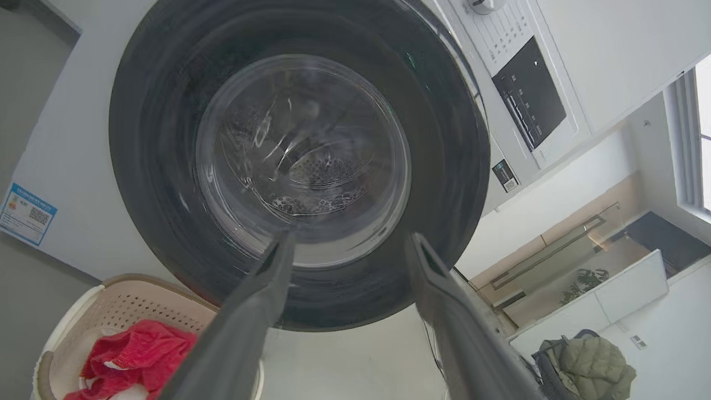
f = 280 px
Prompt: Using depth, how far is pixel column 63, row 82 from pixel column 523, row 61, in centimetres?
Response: The direct distance between pixel column 63, row 82 and pixel column 523, row 61 works out to 55 centimetres.

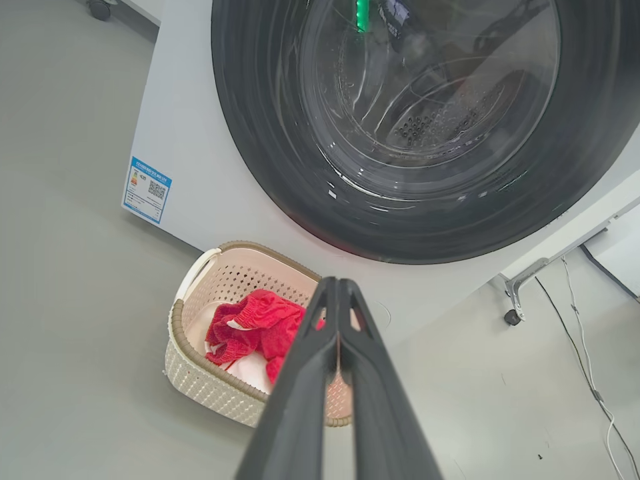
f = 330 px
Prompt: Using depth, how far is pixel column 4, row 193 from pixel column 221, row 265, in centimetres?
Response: The direct distance between pixel column 4, row 193 and pixel column 221, row 265 works out to 36 centimetres.

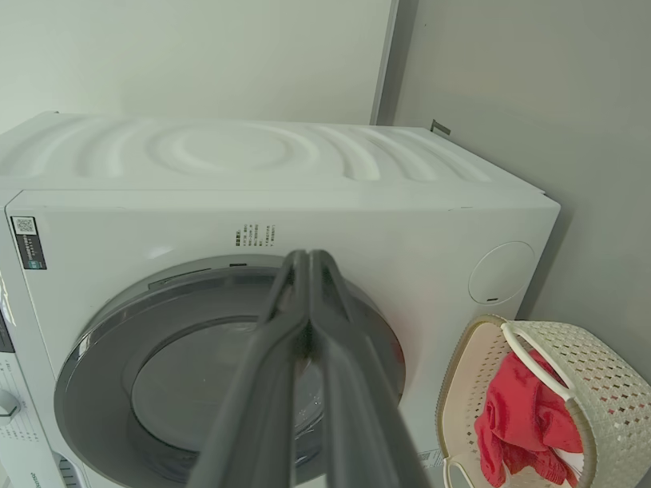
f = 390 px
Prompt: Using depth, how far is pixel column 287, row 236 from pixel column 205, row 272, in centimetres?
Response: The direct distance between pixel column 287, row 236 and pixel column 205, row 272 works out to 10 centimetres.

